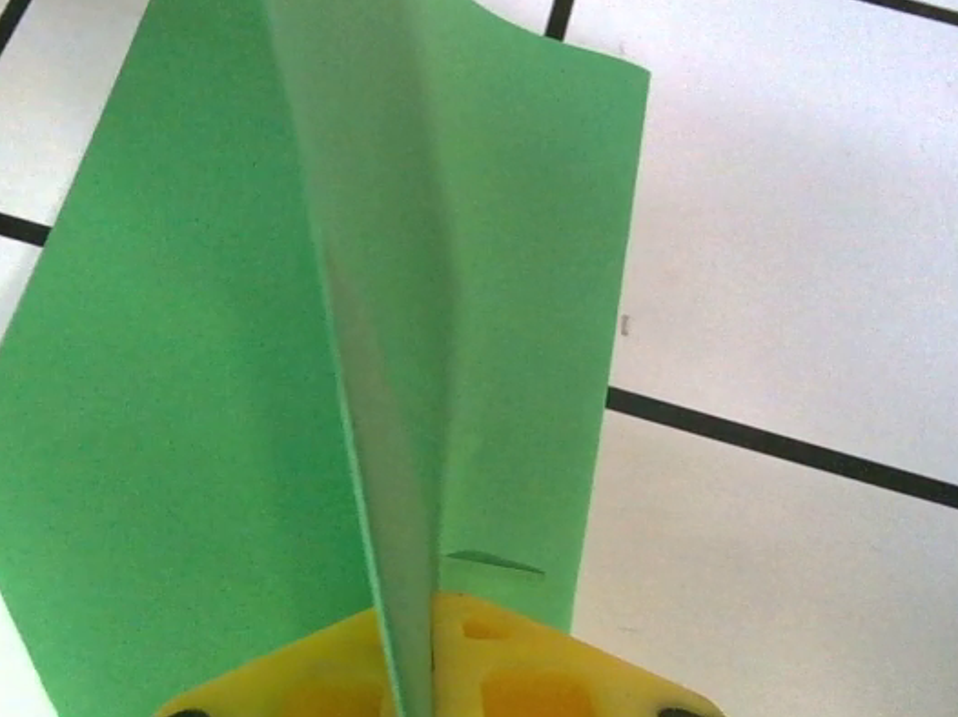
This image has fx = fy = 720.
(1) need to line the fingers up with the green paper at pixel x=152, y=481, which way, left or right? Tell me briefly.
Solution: My answer: left.
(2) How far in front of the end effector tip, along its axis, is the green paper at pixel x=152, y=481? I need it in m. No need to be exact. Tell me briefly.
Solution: 0.02 m forward.
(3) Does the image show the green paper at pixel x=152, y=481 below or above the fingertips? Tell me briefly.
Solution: In the image, the green paper at pixel x=152, y=481 is above the fingertips.
